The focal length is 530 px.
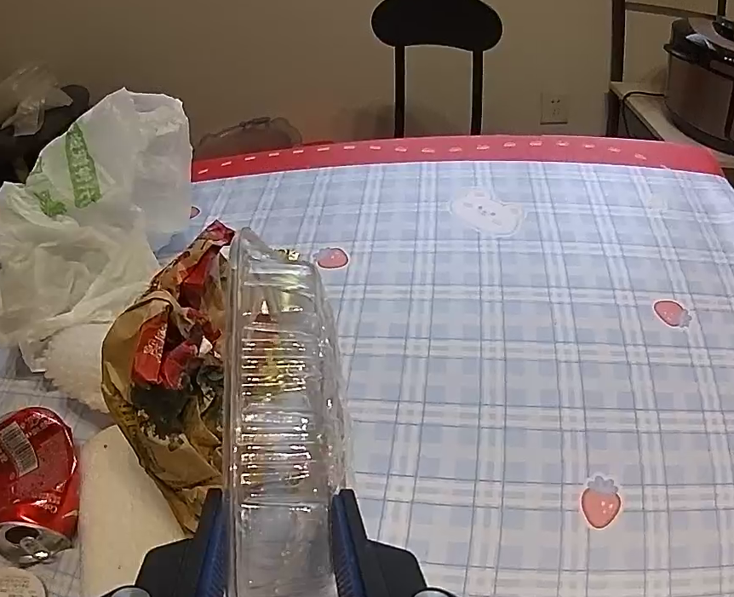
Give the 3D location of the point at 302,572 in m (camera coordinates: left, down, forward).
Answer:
(0.013, 0.062, 0.108)

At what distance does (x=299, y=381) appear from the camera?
0.129 meters

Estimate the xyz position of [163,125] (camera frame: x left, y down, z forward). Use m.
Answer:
(0.155, -0.142, 0.379)

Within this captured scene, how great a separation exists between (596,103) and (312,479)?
57.14 inches

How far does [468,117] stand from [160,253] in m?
1.069

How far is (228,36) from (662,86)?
1110 millimetres

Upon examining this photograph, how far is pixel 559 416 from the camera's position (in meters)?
0.299

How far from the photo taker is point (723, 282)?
346mm

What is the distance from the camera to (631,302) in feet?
1.142

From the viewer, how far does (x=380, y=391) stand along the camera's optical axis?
33.1 centimetres

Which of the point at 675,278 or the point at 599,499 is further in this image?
the point at 675,278

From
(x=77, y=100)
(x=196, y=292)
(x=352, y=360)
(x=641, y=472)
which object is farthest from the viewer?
(x=77, y=100)

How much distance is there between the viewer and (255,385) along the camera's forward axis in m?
0.131

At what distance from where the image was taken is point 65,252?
0.342 meters

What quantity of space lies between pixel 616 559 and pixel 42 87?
1293mm

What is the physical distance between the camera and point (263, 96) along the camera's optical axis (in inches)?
49.33

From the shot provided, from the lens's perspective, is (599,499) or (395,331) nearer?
(599,499)
